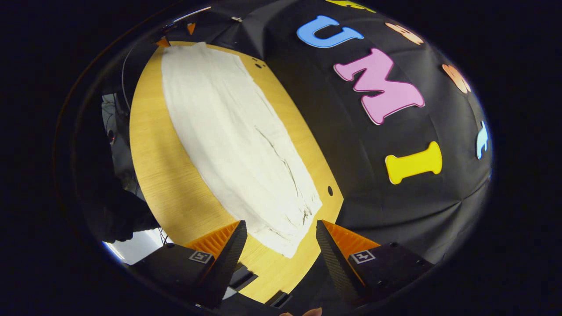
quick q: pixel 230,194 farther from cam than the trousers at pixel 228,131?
No.
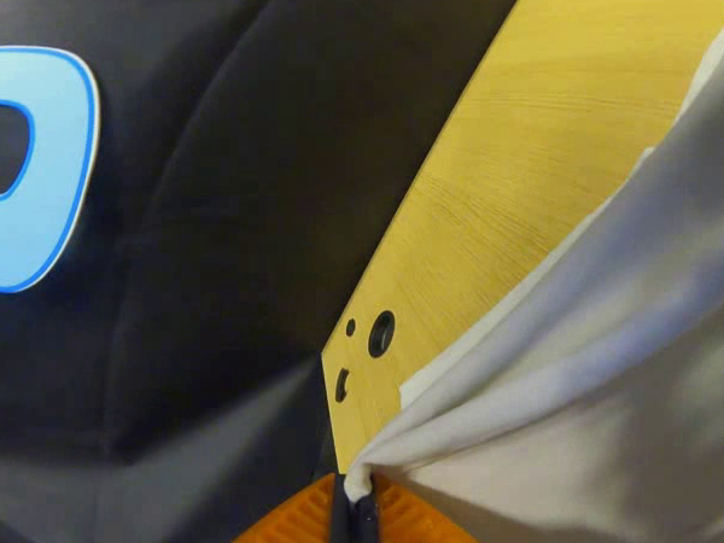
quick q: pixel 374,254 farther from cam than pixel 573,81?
Yes.
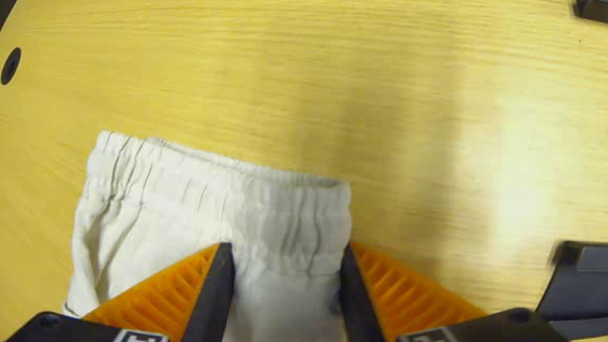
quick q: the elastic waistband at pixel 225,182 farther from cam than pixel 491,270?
Yes.
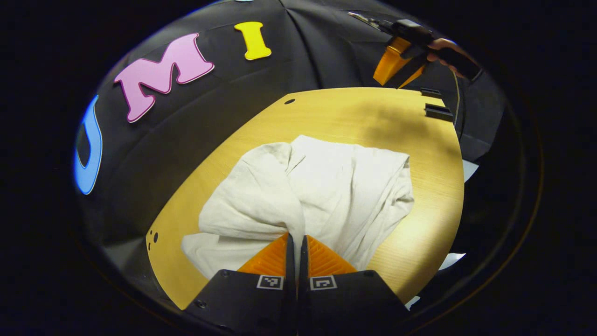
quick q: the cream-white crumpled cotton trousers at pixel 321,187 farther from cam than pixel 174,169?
No.
